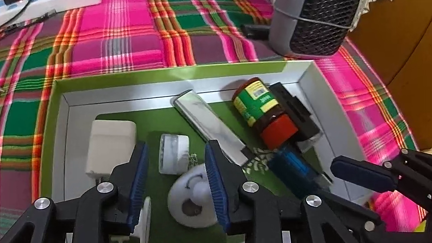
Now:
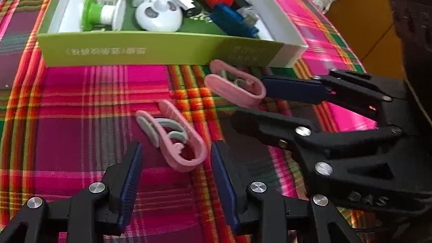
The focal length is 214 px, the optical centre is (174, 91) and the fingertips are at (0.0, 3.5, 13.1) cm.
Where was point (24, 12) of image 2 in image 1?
[11, 171]
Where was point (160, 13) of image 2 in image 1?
[203, 207]
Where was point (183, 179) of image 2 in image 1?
out of view
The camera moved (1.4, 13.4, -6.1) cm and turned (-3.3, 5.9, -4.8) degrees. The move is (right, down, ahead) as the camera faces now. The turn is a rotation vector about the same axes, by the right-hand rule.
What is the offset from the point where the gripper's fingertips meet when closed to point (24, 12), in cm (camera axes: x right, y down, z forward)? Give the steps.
Match in image 1: (11, 171)
Lens distortion: too large to triangulate
Depth by eye: about 18.0 cm
Right of the camera: about -16.6 cm
Down from the camera: about -8.7 cm
From the fingertips = (right, down, depth) - fingertips = (-16.6, -8.7, 18.0) - (0.0, 3.5, 13.1) = (-16.6, -12.2, 4.9) cm
Between the fingers? no
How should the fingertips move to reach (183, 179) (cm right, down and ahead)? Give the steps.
Match in image 1: out of view, so can't triangulate
Depth by eye: about 12.5 cm
Right of the camera: about 0.5 cm
Down from the camera: about 5.5 cm
From the fingertips = (right, down, depth) - fingertips = (0.5, 5.5, 12.5) - (0.0, 3.5, 13.1) = (0.5, 2.0, -0.6) cm
Between the fingers? maybe
